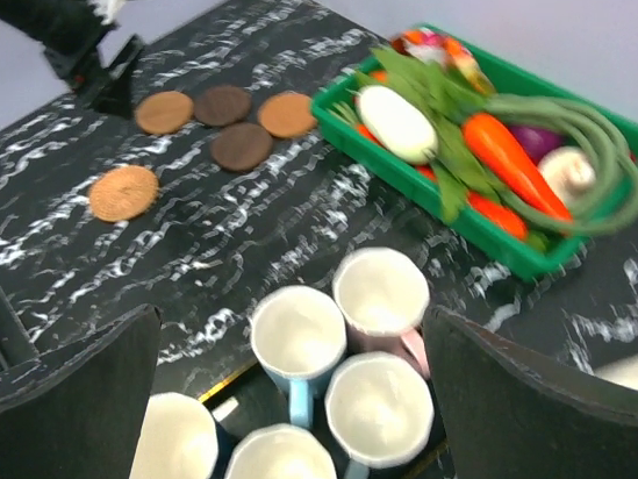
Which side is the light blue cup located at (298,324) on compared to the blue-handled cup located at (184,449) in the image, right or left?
Right.
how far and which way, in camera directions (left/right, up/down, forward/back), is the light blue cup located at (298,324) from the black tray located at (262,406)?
0.038 m to the right, 0.094 m up and 0.065 m back.
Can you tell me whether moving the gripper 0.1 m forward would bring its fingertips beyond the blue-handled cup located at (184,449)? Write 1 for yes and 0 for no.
1
